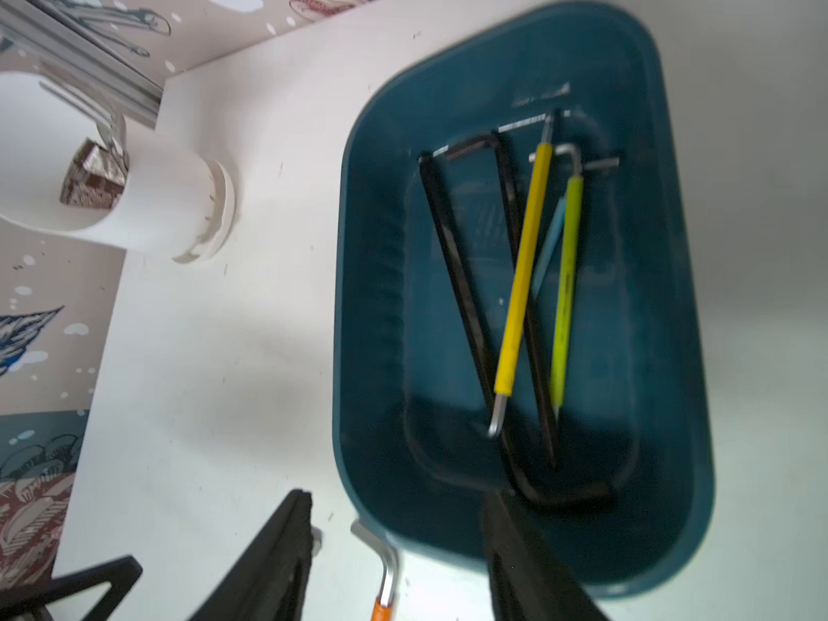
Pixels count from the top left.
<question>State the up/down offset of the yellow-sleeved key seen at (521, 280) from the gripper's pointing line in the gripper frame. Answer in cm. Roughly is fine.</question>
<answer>1 up</answer>
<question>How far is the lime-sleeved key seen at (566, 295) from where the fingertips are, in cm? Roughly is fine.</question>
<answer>16</answer>
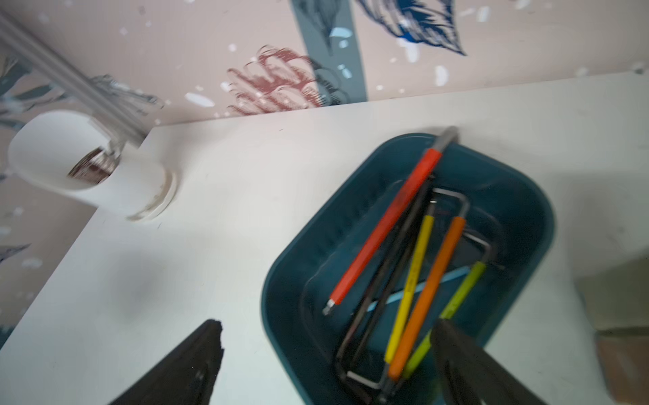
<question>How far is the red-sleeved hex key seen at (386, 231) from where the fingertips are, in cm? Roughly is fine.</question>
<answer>16</answer>
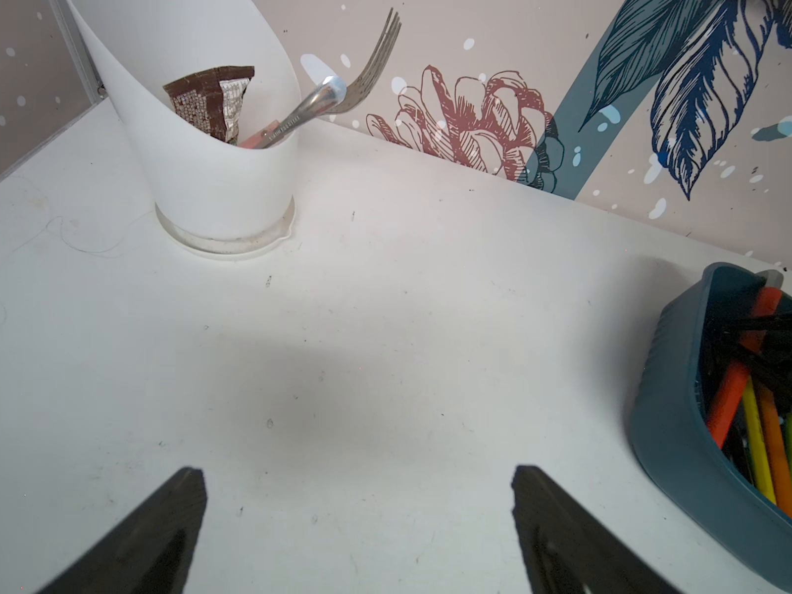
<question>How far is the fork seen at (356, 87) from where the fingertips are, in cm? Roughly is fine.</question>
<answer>22</answer>
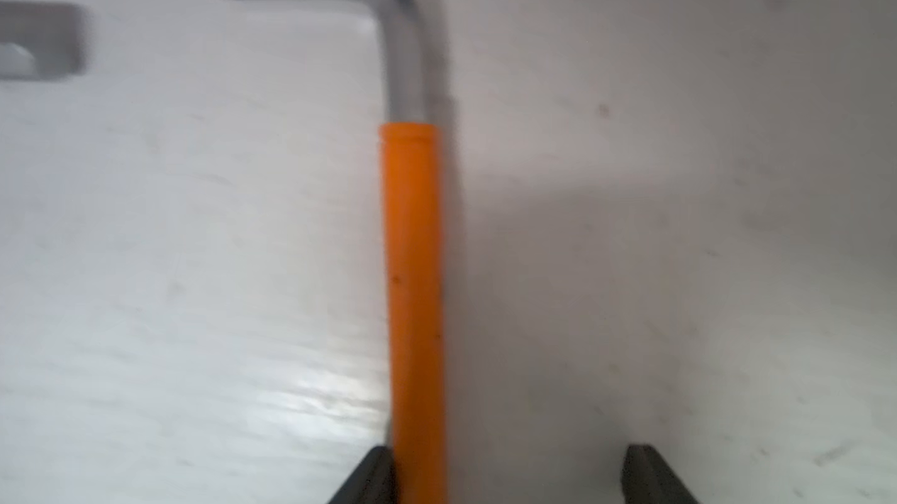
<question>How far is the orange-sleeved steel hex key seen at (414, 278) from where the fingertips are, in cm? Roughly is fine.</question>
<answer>5</answer>
